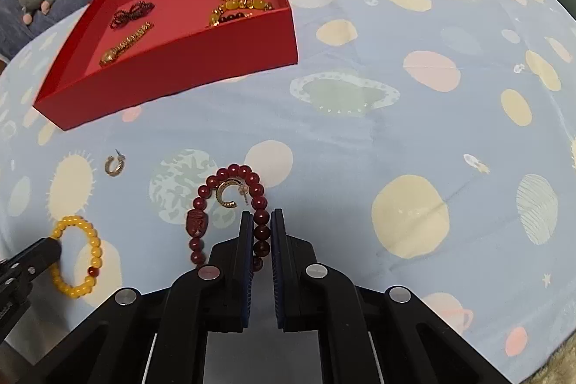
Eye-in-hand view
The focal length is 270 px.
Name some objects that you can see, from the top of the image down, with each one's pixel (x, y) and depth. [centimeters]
1. dark brown bracelet: [121, 18], 28.6 cm
2. gold bracelet: [110, 56], 25.0 cm
3. dark red bead bracelet: [249, 181], 14.9 cm
4. gold hoop earring: [243, 190], 15.3 cm

